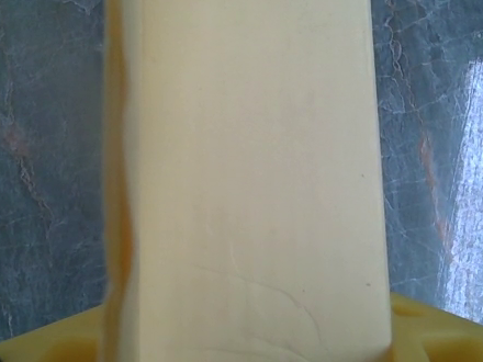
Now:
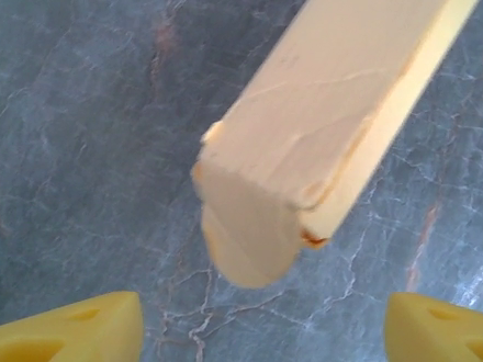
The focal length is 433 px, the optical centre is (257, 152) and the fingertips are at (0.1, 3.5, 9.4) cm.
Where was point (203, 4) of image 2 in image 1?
[35, 74]
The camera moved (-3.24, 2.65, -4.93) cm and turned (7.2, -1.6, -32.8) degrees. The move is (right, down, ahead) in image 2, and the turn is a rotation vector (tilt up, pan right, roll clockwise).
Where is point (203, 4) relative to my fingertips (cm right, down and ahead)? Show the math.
Match in image 1: (35, 74)
Lens distortion: small
With the camera's turn undone = (35, 74) rotated by (-7.2, 1.6, 32.8) degrees = (115, 28)
Disparity in x = 115 - 203 = -88 px
Pixels from centre = 115 - 257 = -142 px
Depth = (focal length * move right - pixels from centre * move ahead) / disparity = (433 * (-3.24) - (-142) * (-4.93)) / (-88) = (-1402.92 - 700.06) / (-88) = -2102.98 / (-88) = 23.9 cm
Right of the camera = (x - centre x) * depth / focal length = (203 - 257) * 23.9 / 433 = -3.0 cm
Down from the camera = (y - centre y) * depth / focal length = (4 - 152) * 23.9 / 433 = -8.2 cm
Offset = (right, down, depth) - fingertips = (-3.0, -8.2, 23.9) - (0.1, 3.5, 9.4) = (-3.1, -11.7, 14.5) cm
Is that point where the fingertips would close? no
